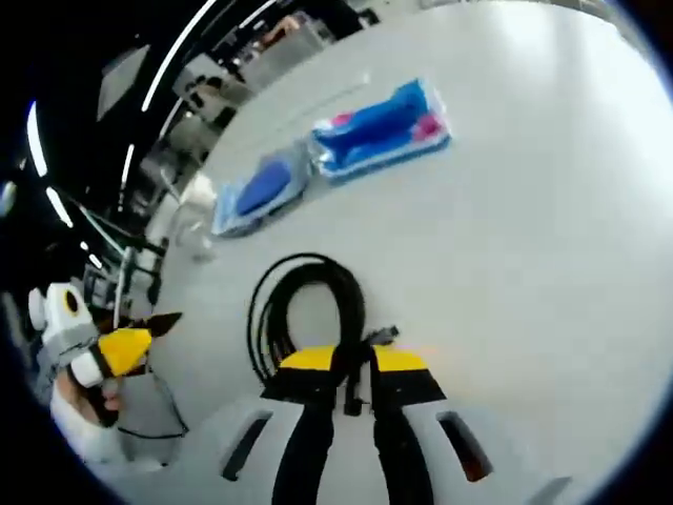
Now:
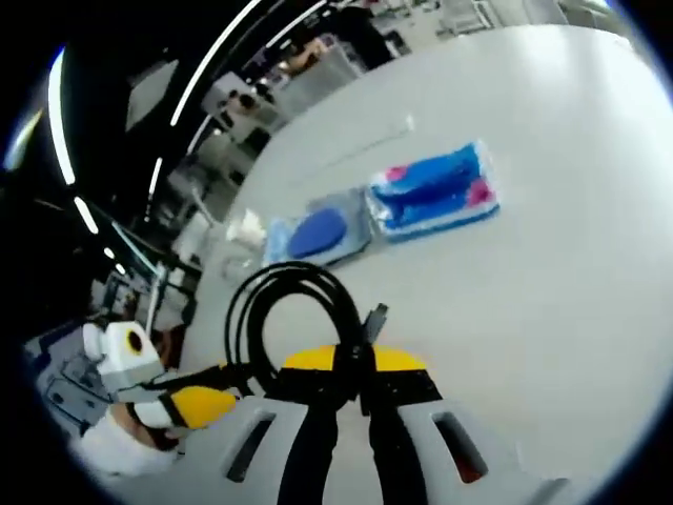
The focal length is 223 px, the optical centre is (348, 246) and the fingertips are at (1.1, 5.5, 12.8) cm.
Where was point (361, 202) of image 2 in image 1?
[303, 149]
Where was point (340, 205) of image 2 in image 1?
[286, 157]
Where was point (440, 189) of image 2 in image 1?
[383, 126]
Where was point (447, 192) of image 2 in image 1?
[392, 129]
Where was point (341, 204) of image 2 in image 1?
[287, 156]
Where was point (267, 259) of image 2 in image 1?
[217, 220]
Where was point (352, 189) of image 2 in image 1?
[297, 140]
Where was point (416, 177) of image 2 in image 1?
[361, 117]
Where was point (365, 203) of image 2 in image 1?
[306, 149]
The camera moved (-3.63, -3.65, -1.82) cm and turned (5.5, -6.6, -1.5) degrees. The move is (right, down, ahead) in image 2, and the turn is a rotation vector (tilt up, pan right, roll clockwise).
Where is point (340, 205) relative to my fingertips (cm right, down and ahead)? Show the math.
In image 1: (286, 157)
Lens distortion: too large to triangulate
Depth by eye ~ 31.2 cm
Right of the camera = (x - centre x) * depth / focal length = (340 - 348) * 31.2 / 223 = -1.1 cm
Down from the camera = (y - centre y) * depth / focal length = (205 - 246) * 31.2 / 223 = -5.7 cm
Offset = (right, down, depth) - fingertips = (-1.1, -5.7, 31.2) - (1.1, 5.5, 12.8) = (-2.2, -11.2, 18.4) cm
Between the fingers? no
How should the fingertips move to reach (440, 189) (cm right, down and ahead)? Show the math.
In image 1: (383, 126)
Lens distortion: too large to triangulate
Depth by eye ~ 21.6 cm
Right of the camera ~ 9.6 cm
Down from the camera ~ -5.9 cm
Offset = (right, down, depth) - fingertips = (9.6, -5.9, 21.6) - (1.1, 5.5, 12.8) = (8.5, -11.4, 8.8) cm
Between the fingers? no
